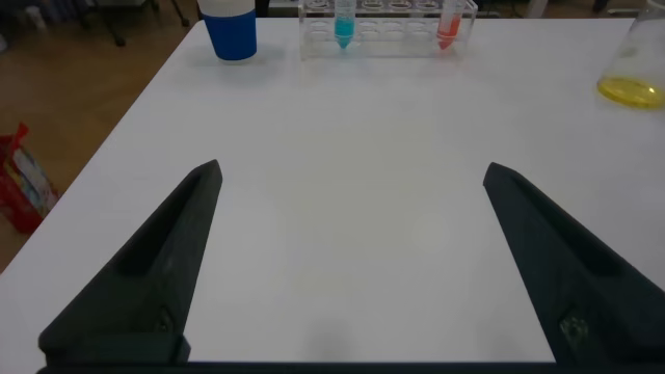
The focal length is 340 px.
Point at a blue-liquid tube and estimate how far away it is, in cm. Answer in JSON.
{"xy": [347, 27], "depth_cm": 45.8}
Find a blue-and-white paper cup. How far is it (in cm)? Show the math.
Location: (230, 15)
Edges: (208, 30), (255, 30)
Size in pixels = 255 - 208 = 47 px
True size: about 6.1 cm
Depth = focal length * true size / size in pixels = 340 * 6.1 / 47 = 44.1 cm
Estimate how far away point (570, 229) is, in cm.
8.9
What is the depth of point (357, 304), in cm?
23.3
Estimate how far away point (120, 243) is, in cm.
26.7
